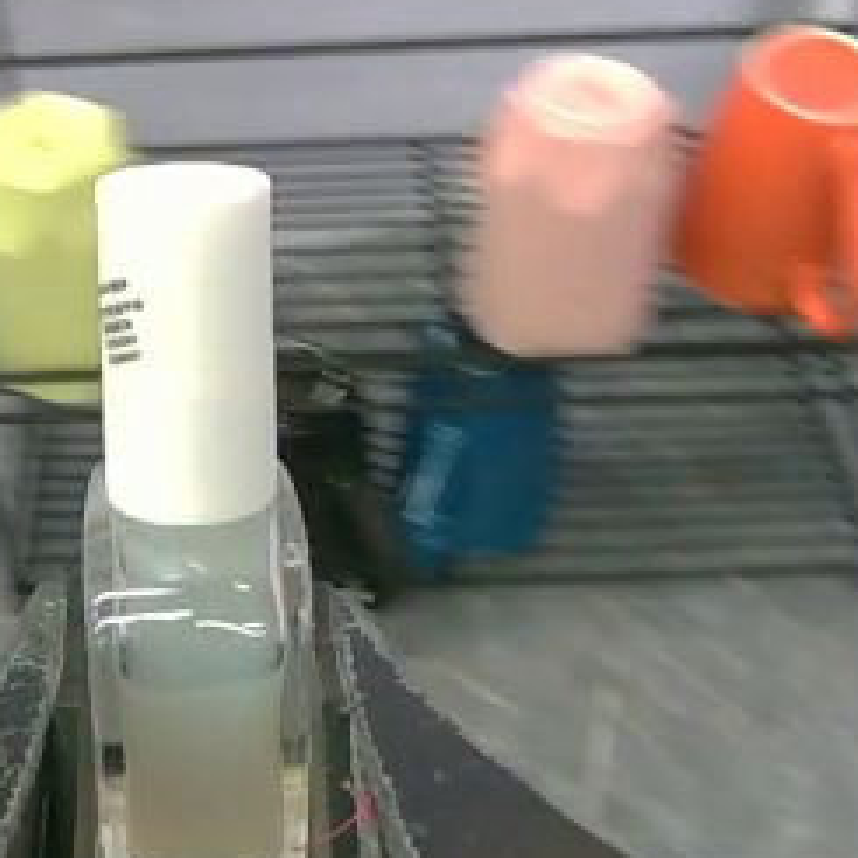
<question>Someone sharing the camera's viewpoint is told to glance toward the orange mug. With 12 o'clock straight ahead, should they glance nearer 9 o'clock or 3 o'clock? Format: JSON</question>
<answer>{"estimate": "3 o'clock"}</answer>
<question>If the arm's fingers were set just wide enough for the bottle near (194,548), would they be too narrow for the pale pink cup? Format: JSON</question>
<answer>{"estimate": "yes"}</answer>
<question>Say the bottle near (194,548) is blown rightward. Does it drift toward the edge or the middle of the image? Format: JSON</question>
<answer>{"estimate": "the middle"}</answer>
<question>Would a computed width ratio of the pale pink cup over the white cap near (187,302) above one be a mistake? Format: JSON</question>
<answer>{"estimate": "no"}</answer>
<question>If the camera were centred on the orange mug and should pan to centre the pale pink cup, which pan direction would be an error, right or left? Format: JSON</question>
<answer>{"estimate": "right"}</answer>
<question>If someone pokes the right side of the pale pink cup from the camera's perspective, does it slide closer or farther with respect to the bottle near (194,548)? Format: JSON</question>
<answer>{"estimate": "closer"}</answer>
